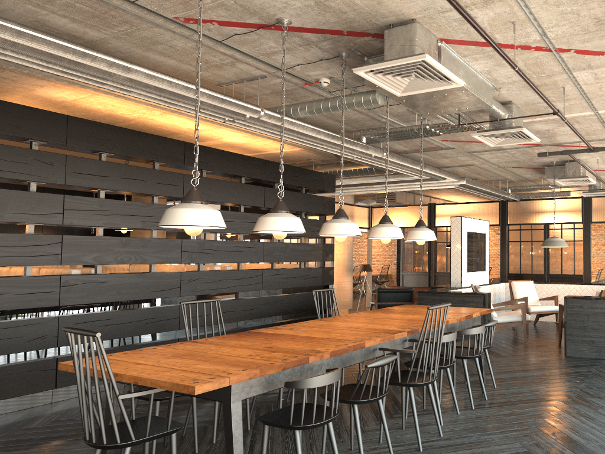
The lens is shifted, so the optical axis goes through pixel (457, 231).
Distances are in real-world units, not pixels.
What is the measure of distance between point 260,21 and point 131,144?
2735 millimetres

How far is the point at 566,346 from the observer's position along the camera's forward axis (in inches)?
270

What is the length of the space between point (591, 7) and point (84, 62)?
3476 millimetres

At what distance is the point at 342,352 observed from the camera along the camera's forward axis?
3217 millimetres

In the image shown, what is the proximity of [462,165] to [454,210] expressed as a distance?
10.6 ft

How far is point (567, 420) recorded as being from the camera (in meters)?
4.18

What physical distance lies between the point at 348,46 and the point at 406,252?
1038 centimetres

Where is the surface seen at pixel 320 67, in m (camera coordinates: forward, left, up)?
(4.45, 1.25, 1.49)

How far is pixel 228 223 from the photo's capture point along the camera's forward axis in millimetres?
6370

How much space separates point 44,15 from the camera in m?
3.50

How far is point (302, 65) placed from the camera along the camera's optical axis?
4.41 metres

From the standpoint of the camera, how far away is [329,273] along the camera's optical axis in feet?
26.6

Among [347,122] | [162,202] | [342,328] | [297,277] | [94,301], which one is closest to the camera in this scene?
[342,328]

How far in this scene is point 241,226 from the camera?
258 inches

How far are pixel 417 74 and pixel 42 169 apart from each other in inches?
147

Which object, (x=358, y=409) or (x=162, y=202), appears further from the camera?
(x=162, y=202)

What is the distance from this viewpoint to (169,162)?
5663 mm

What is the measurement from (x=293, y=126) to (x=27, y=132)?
2.30 m

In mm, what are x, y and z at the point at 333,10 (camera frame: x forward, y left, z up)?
(3432, 877, 1542)

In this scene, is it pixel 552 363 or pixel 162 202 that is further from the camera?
pixel 162 202

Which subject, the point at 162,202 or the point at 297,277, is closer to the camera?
the point at 297,277

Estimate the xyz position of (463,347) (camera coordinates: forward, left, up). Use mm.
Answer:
(5018, -56, -1183)

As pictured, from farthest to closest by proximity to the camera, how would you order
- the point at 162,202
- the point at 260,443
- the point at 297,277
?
the point at 162,202 → the point at 297,277 → the point at 260,443
